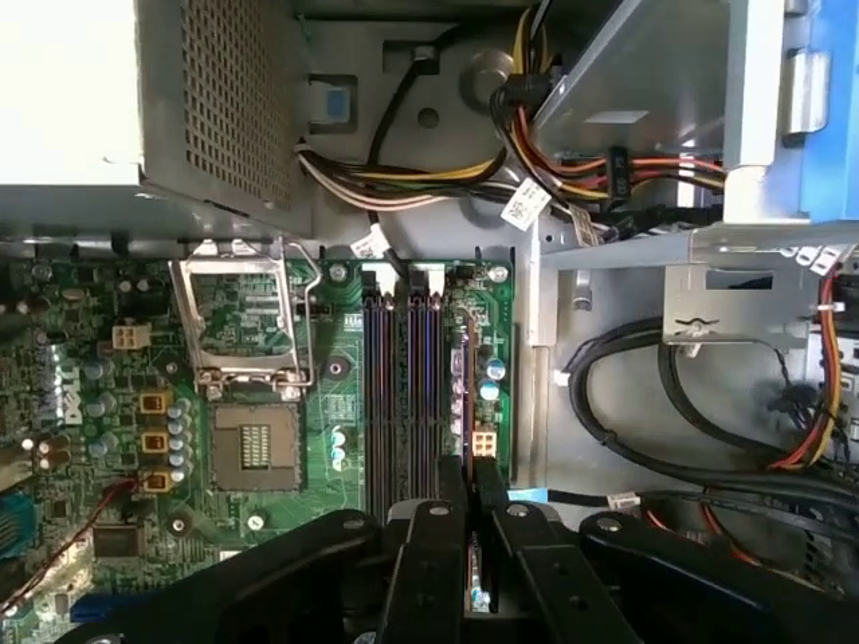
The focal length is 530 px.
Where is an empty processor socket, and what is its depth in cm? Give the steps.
Position in the image: (254, 450)
Edges: (212, 448), (297, 448)
Size in pixels = 297 - 212 = 85 px
True size ≈ 3.8 cm
Depth = focal length × true size / size in pixels = 530 × 3.8 / 85 = 23.7 cm
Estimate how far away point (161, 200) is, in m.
0.11
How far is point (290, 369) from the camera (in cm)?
23.5
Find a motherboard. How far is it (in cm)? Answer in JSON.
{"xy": [82, 349], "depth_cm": 23.7}
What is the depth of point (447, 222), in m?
0.24
